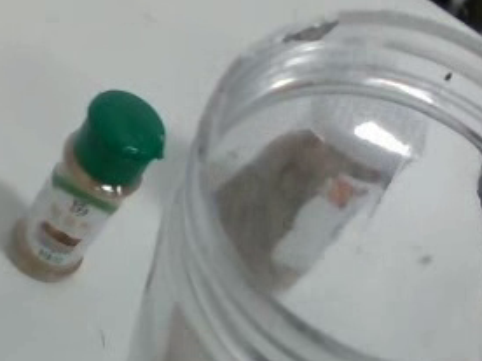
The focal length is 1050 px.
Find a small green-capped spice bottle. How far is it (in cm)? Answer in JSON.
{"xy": [119, 138], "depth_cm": 43.6}
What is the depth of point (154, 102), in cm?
61.5
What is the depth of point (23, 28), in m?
0.60
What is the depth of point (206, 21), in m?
0.68
